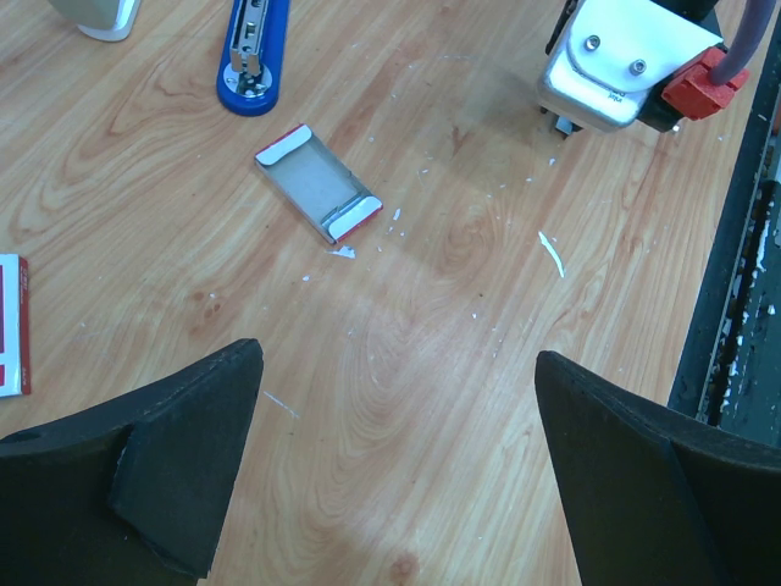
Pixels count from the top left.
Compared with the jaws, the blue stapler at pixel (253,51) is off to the left.
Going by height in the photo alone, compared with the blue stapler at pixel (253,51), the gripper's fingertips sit lower.
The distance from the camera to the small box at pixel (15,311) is 223 millimetres.
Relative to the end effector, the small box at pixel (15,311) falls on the left.
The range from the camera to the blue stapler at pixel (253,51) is 271 millimetres.
